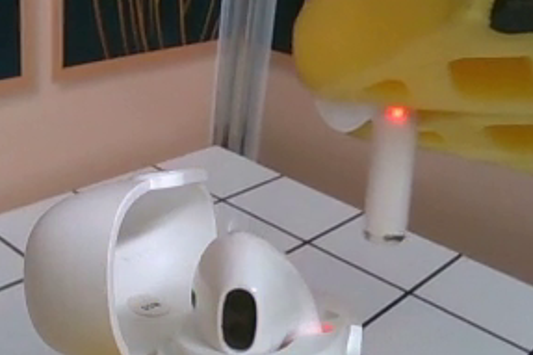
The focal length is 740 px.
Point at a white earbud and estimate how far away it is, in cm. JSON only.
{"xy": [251, 300], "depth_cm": 7.5}
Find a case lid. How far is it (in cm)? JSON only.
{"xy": [91, 318], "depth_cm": 7.6}
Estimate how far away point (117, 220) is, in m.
0.077
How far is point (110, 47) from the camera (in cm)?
68.4
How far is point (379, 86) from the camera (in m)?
0.100
